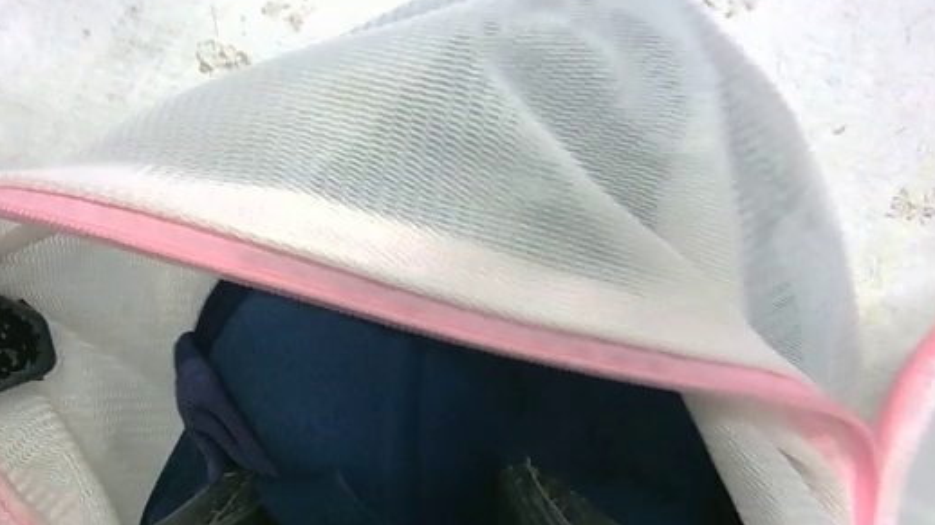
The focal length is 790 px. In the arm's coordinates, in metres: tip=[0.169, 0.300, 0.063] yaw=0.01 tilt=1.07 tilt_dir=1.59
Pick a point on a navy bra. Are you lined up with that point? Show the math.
Navy bra: pixel (405, 437)
Spot straight below the gripper: (389, 477)
Offset right in the picture ≈ 0.003 m
Offset up in the picture ≈ 0.005 m
Picture right, in the arm's axes = (cos(yaw), sin(yaw)) = (cos(0.01), sin(0.01)) = (1.000, 0.010)
Picture up, in the arm's axes = (-sin(yaw), cos(yaw)) = (-0.010, 1.000)
Move = offset right · picture right + offset up · picture up = 0.003 · (1.000, 0.010) + 0.005 · (-0.010, 1.000) = (0.003, 0.005) m
Target = tip + move = (0.169, 0.300) + (0.003, 0.005) = (0.172, 0.305) m
Length of the move = √(0.003² + 0.005²) = 0.006 m
Lined up (within 0.02 m)? 0.006 < 0.02, so yes
